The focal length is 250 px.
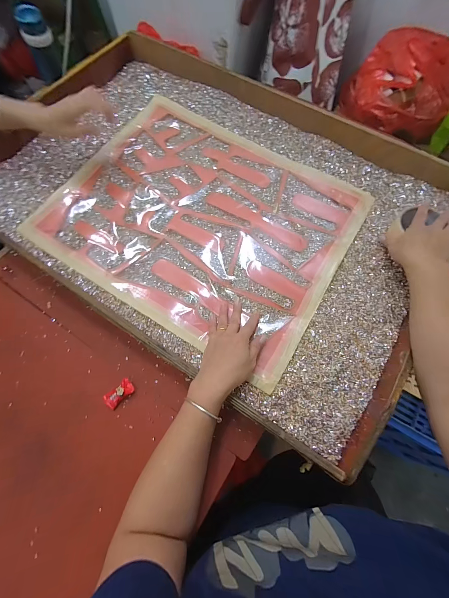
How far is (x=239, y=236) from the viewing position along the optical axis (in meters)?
0.511

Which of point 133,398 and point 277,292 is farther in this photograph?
point 277,292

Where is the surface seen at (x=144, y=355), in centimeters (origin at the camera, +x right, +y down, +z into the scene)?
(-13.9, 9.8, 43.9)

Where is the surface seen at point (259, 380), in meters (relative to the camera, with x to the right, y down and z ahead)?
(0.057, 0.134, 0.413)

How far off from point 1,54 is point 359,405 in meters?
2.032

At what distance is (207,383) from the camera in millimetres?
355

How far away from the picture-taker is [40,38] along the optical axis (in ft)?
2.182

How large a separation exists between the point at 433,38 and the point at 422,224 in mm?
599

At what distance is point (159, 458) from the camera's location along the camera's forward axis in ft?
1.086

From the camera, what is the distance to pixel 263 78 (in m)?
0.724

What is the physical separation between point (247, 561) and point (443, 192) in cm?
70.0

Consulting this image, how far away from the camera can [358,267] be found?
0.487m

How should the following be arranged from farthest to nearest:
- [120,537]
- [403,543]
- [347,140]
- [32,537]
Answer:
1. [347,140]
2. [32,537]
3. [120,537]
4. [403,543]

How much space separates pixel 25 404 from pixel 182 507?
1.011ft

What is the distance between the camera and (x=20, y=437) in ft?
1.328

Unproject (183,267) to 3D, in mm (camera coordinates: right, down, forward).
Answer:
(-79, -61, 485)

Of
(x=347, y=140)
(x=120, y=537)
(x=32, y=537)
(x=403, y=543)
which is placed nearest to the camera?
(x=403, y=543)

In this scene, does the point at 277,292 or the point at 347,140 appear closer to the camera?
the point at 277,292

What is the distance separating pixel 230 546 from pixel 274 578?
62 millimetres

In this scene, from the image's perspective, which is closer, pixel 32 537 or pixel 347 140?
pixel 32 537

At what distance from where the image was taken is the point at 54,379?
425 mm

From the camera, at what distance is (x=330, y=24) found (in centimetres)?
62.6

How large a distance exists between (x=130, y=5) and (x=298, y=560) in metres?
1.323
